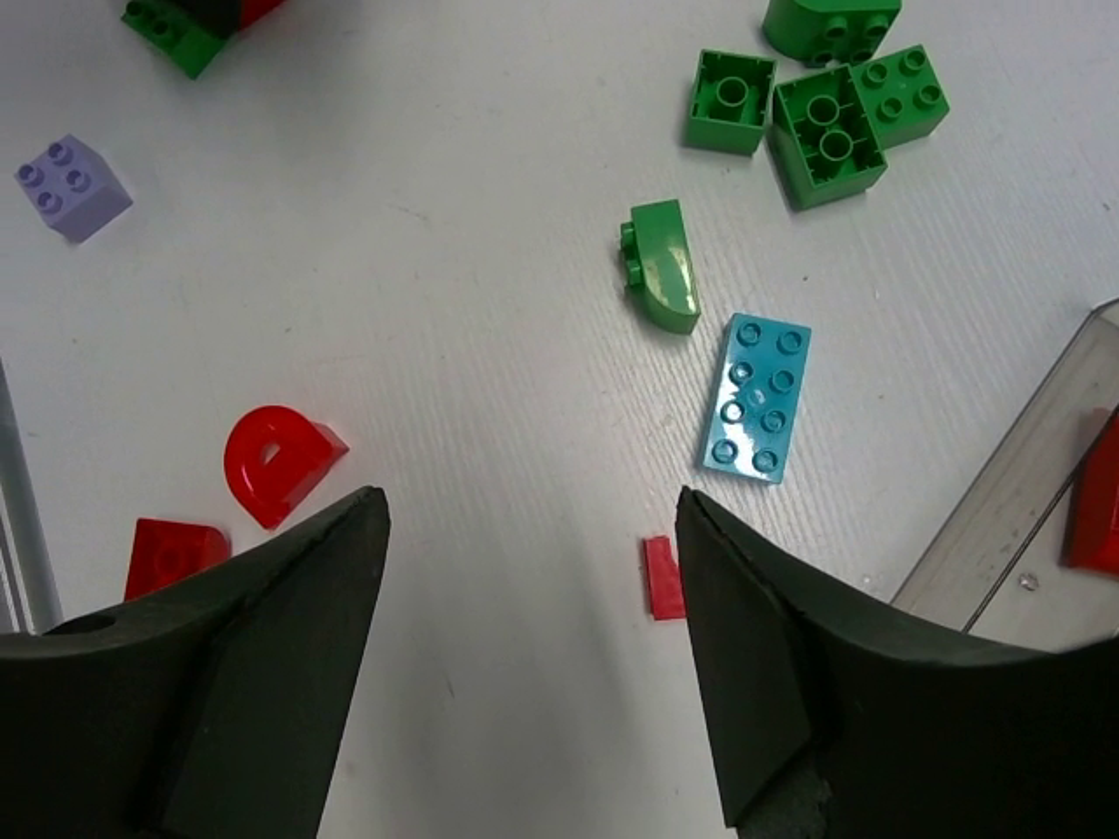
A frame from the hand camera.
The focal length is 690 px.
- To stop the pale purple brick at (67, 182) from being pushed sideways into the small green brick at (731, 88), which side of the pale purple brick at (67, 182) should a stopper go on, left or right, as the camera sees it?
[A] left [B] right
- B
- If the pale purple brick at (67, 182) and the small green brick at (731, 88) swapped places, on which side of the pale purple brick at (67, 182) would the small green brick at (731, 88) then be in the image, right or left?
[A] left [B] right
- A
